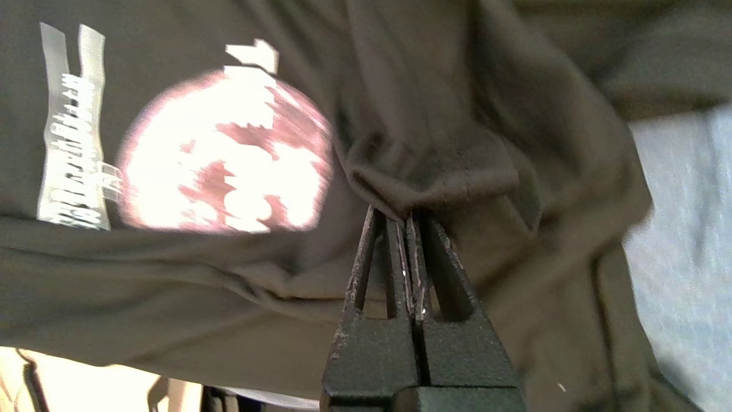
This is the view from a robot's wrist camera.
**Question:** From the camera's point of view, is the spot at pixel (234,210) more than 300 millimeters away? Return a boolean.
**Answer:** False

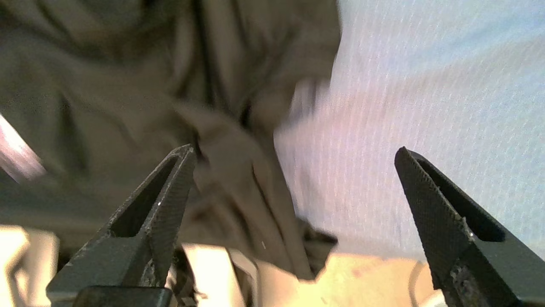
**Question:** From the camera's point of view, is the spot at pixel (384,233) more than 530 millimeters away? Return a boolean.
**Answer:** False

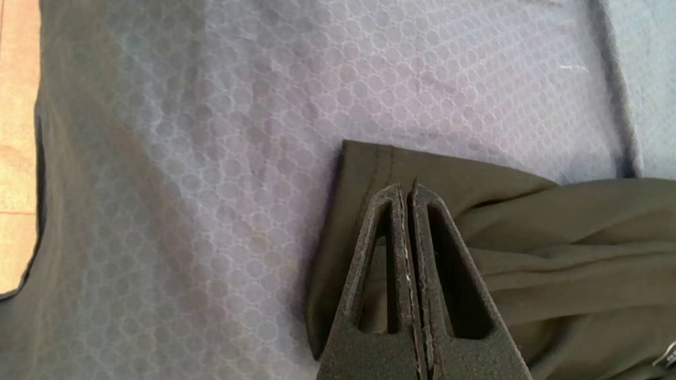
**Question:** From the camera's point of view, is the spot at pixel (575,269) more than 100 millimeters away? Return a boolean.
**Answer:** True

